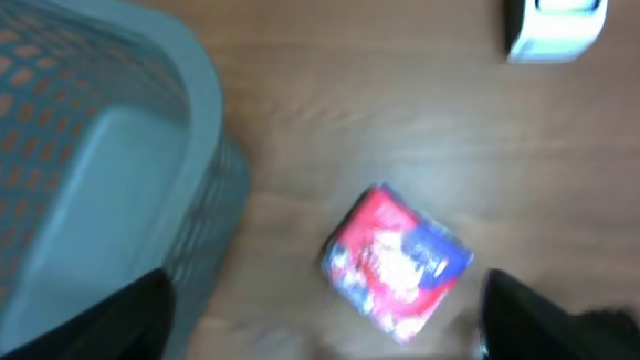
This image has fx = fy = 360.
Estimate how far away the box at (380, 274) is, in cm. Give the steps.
Physical span ≈ 12.7 cm
Opposite edges: (356, 307), (426, 216)
Span in pixels = sqrt((426 - 356)^2 + (307 - 216)^2) = 115 px
Distance = focal length * physical span / span in pixels = 360 * 12.7 / 115 = 39.8 cm
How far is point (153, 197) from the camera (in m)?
0.46
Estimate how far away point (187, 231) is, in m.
0.26
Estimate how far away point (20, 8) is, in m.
0.24
